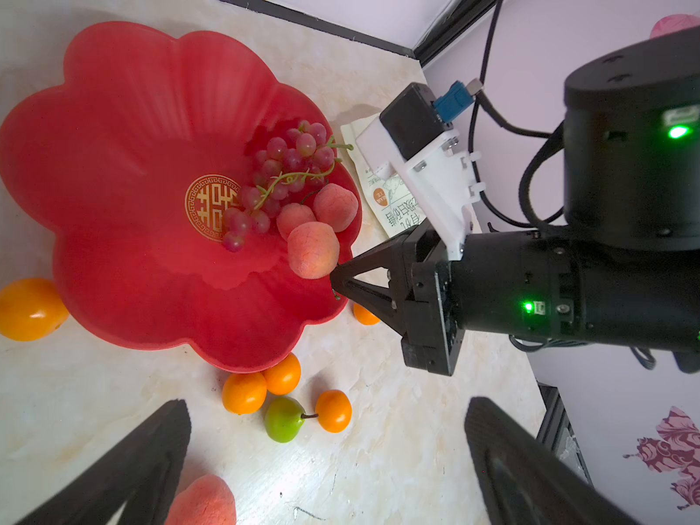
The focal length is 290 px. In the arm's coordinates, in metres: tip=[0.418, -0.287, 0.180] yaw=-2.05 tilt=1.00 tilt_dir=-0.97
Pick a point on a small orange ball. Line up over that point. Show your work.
Small orange ball: at (30, 312)
Going straight down, the gripper lands at: (191, 393)
Gap right in the image ≈ -0.095 m
Gap up in the image ≈ 0.042 m
Image right, in the arm's axes = (cos(yaw), sin(yaw)) = (cos(-2.05), sin(-2.05)) = (-0.461, -0.887)
Image up, in the arm's axes = (-sin(yaw), cos(yaw)) = (0.887, -0.461)
Move = gap right · image right + gap up · image up = -0.095 · (-0.461, -0.887) + 0.042 · (0.887, -0.461) = (0.081, 0.065) m
Goal = tip + move = (0.418, -0.287) + (0.081, 0.065) = (0.499, -0.222) m
Length of the move = √(0.081² + 0.065²) = 0.104 m
Lined up to begin with (within 0.02 m)? 0.104 ≥ 0.02, so no
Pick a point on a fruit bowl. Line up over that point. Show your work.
Fruit bowl: at (126, 150)
Going straight down, the gripper lands at: (191, 393)
Gap right in the image ≈ -0.074 m
Gap up in the image ≈ 0.159 m
Image right, in the arm's axes = (cos(yaw), sin(yaw)) = (cos(-2.05), sin(-2.05)) = (-0.461, -0.887)
Image up, in the arm's axes = (-sin(yaw), cos(yaw)) = (0.887, -0.461)
Move = gap right · image right + gap up · image up = -0.074 · (-0.461, -0.887) + 0.159 · (0.887, -0.461) = (0.175, -0.008) m
Goal = tip + move = (0.418, -0.287) + (0.175, -0.008) = (0.593, -0.295) m
Length of the move = √(0.175² + (-0.008)²) = 0.175 m
Lined up to begin with (within 0.02 m)? 0.175 ≥ 0.02, so no
